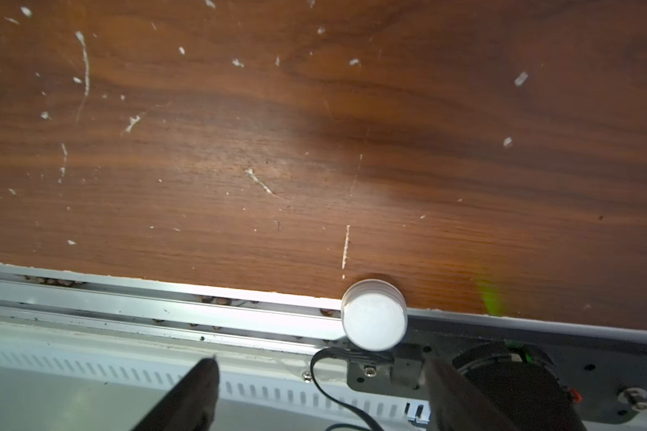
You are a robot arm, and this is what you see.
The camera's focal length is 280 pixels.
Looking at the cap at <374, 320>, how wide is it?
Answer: 4 cm
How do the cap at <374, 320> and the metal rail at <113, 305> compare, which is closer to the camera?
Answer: the cap
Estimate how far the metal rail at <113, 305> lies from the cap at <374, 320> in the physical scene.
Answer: 19 cm
